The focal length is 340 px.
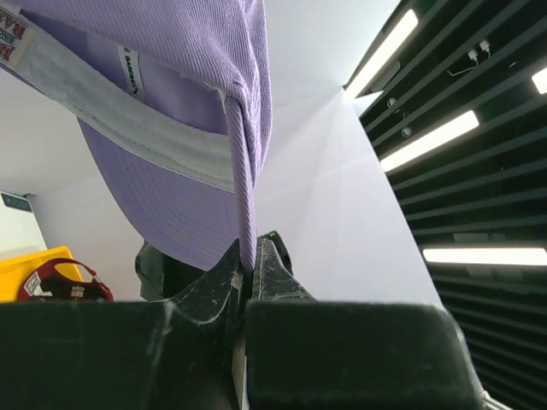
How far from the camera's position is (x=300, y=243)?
38.57 inches

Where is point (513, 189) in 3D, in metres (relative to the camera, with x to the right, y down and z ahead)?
(1.497, -0.116, 2.018)

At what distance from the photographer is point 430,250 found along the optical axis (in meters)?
2.927

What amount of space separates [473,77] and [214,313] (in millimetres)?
2373

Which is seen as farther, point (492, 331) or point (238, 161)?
point (492, 331)

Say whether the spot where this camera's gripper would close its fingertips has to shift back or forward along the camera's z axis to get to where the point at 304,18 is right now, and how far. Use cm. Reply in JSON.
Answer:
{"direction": "forward", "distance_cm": 53.0}

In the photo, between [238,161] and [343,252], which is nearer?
[238,161]

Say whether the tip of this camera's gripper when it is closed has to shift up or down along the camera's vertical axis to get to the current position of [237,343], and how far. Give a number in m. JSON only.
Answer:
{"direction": "down", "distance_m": 0.021}

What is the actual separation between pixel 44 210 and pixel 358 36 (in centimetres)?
94.4

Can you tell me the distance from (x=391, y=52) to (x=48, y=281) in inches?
102.92

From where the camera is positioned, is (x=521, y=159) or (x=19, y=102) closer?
(x=19, y=102)

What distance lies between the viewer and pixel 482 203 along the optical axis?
2250mm

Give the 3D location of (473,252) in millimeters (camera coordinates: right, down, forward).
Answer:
(1523, 327, 2459)

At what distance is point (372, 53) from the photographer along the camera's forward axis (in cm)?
271.9

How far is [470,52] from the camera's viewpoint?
6.308 feet

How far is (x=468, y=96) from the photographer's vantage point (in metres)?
2.042

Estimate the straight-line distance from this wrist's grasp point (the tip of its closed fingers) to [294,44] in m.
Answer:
0.720

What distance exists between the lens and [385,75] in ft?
8.921

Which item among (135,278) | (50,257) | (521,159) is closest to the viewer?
(50,257)

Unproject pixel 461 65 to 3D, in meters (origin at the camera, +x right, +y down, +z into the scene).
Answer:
(1.176, -0.867, 2.013)

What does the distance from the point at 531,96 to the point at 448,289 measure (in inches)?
72.37

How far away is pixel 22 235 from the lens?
0.754m

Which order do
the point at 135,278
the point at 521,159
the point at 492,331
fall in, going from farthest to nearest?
the point at 492,331 > the point at 521,159 > the point at 135,278

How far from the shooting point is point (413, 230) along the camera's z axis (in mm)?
3122

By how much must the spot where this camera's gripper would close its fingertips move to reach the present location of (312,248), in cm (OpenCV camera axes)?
(13.7, 10.0, 83.4)

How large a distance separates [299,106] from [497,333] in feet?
8.763

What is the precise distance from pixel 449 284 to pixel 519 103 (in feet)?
5.640
